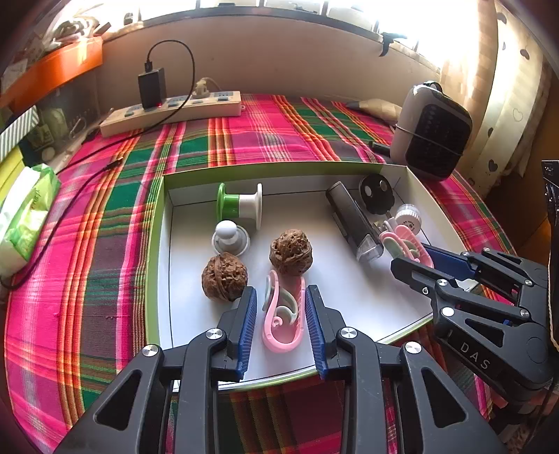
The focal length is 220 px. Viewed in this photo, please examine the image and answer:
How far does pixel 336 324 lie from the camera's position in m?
0.086

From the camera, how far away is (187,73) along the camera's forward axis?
0.337 metres

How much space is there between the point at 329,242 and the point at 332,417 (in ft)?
0.418

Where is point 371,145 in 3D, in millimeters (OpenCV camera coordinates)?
(143, -143, 289)

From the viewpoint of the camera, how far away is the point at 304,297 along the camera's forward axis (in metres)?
0.124

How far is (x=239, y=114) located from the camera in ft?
0.983

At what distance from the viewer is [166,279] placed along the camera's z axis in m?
0.125

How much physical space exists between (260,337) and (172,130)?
29.6 cm

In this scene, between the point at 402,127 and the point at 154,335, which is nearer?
the point at 154,335

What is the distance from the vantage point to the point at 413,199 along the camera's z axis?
0.196m

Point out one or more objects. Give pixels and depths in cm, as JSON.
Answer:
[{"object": "walnut", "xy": [291, 251], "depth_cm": 12.7}, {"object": "small white knob", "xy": [231, 238], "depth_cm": 13.2}, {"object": "pink clip", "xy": [283, 314], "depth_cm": 11.6}, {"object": "shallow white box", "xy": [381, 307], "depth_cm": 13.8}]

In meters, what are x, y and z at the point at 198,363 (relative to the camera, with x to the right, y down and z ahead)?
(-0.027, 0.043, 0.061)

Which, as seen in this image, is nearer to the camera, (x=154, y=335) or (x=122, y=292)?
(x=154, y=335)

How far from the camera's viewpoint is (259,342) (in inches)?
4.58

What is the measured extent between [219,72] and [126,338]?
49.6cm

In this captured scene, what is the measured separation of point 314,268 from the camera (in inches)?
5.95

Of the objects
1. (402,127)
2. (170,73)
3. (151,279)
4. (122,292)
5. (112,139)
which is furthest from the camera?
(170,73)

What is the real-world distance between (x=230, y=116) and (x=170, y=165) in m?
0.150
